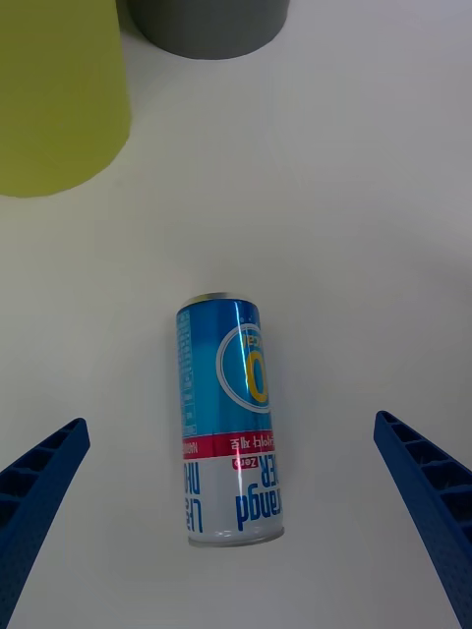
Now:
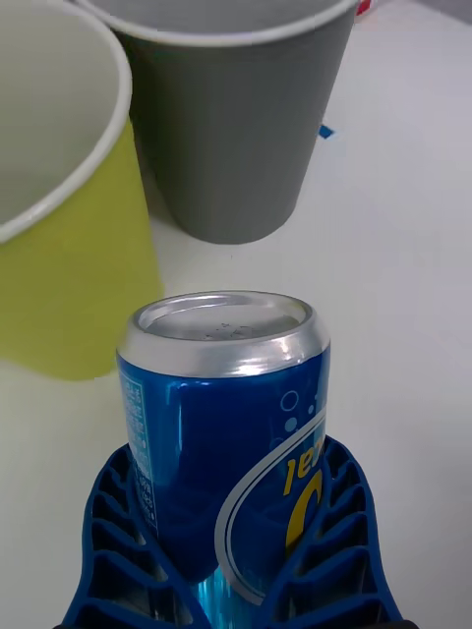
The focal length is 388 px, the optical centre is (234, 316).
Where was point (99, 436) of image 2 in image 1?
[57, 258]
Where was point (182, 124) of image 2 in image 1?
out of view
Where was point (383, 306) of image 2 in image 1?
[382, 127]
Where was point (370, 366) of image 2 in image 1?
[369, 184]
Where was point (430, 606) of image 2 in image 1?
[436, 410]
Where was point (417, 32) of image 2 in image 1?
out of view
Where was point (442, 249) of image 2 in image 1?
[447, 71]
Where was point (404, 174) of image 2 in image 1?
out of view
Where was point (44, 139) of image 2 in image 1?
out of view
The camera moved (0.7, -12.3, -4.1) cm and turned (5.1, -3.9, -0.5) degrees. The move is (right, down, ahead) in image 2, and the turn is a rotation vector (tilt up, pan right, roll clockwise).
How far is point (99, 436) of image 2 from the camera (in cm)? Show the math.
Match in image 1: (57, 258)
Lens distortion: small
With the camera's turn undone = (57, 258) rotated by (-5.1, 3.9, 0.5) degrees = (90, 293)
Disparity in y = 293 - 436 = -143 px
Pixels from centre = 293 - 316 = -23 px
Depth = (focal length * move down - pixels from centre * move ahead) / disparity = (388 * (-12.3) - (-23) * (-4.1)) / (-143) = (-4772.4 - 94.3) / (-143) = -4866.7 / (-143) = 34.0 cm
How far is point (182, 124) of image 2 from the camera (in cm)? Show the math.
Match in image 1: out of view, so can't triangulate
Estimated depth ~ 27.0 cm
